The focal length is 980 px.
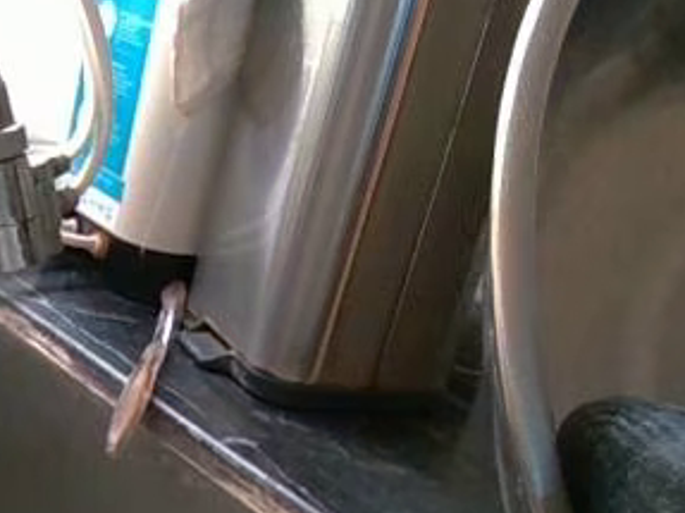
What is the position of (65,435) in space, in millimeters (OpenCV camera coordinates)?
(-123, 79, 407)

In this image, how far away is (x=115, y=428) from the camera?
0.357 m

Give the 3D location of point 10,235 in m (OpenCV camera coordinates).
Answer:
(-0.121, -0.008, 0.337)

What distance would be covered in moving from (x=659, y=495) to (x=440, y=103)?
13.12 inches

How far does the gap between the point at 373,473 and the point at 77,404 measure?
132 mm

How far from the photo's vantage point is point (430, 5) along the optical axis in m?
0.392

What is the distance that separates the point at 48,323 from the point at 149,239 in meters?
0.073

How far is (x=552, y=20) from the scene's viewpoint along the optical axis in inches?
4.87

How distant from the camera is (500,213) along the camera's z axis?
0.361 ft

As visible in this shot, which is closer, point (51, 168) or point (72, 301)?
point (51, 168)

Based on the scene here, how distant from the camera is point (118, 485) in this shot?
38.8cm

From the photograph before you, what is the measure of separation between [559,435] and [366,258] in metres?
0.311

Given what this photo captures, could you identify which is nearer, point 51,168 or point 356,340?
point 51,168

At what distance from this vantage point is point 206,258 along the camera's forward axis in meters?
0.462

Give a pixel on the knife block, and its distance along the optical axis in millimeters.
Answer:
[359,113], 395 millimeters

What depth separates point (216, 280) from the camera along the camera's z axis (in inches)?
17.75

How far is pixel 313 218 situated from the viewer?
1.324 feet

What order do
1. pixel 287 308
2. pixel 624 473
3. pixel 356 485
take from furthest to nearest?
pixel 287 308 → pixel 356 485 → pixel 624 473
